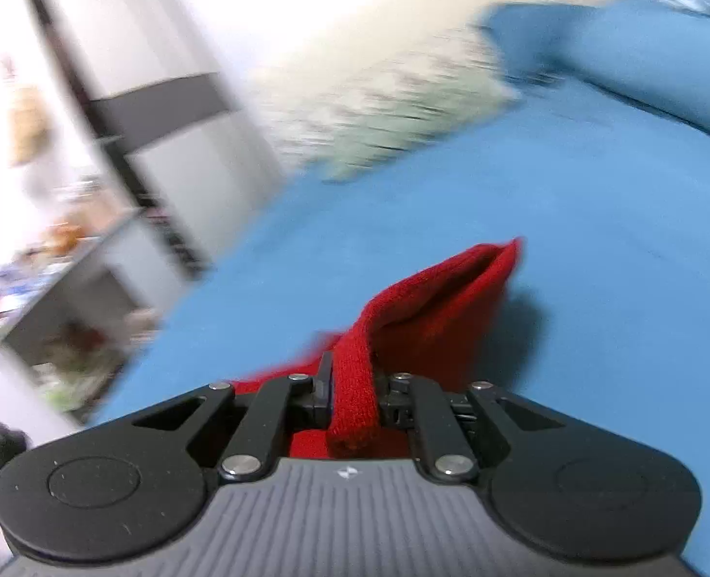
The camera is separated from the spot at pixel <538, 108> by 85.0 centimetres.
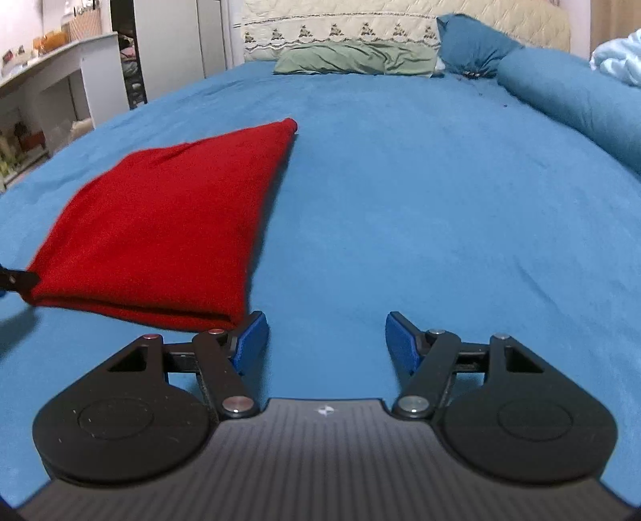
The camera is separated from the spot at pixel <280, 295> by 15.7 centimetres.
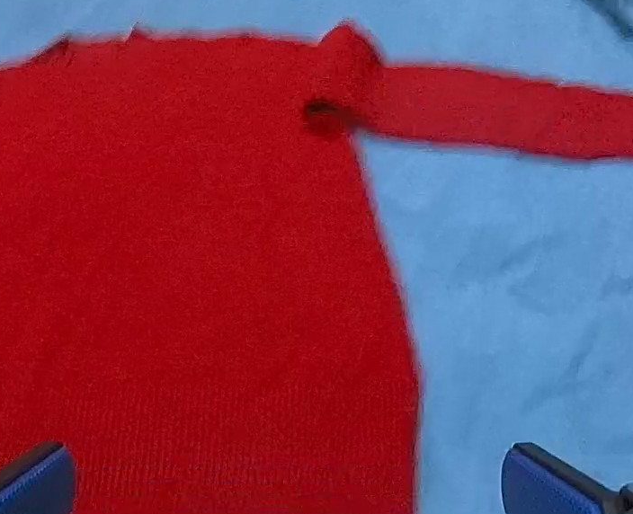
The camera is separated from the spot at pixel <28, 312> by 42.0 centimetres.
